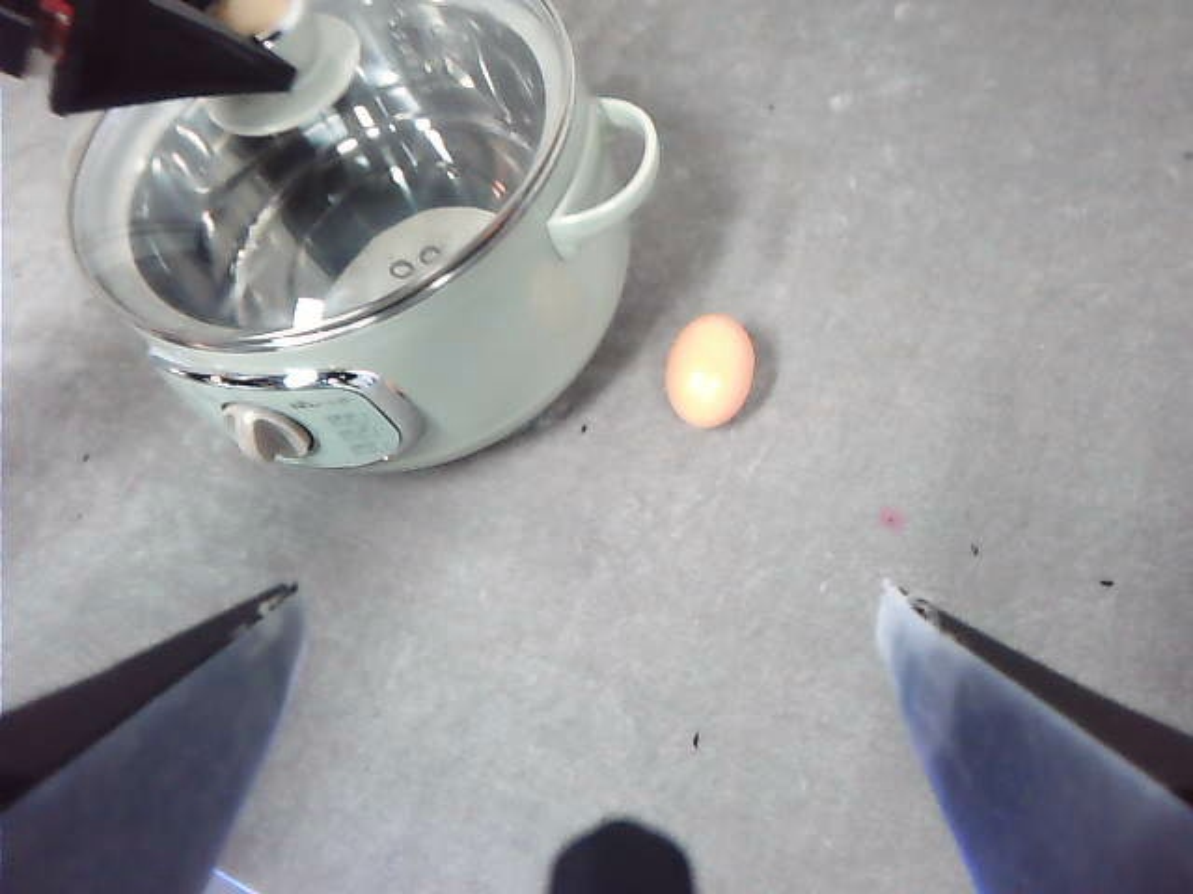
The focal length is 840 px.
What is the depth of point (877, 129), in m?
0.481
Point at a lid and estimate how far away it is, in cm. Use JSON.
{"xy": [243, 243], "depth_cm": 44.5}
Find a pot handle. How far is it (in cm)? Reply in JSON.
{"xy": [569, 228], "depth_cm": 34.6}
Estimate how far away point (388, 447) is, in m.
0.377
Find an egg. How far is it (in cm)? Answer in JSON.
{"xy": [711, 358], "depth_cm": 40.0}
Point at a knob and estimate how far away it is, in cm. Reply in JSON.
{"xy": [267, 436], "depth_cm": 36.5}
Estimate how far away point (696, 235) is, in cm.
47.5
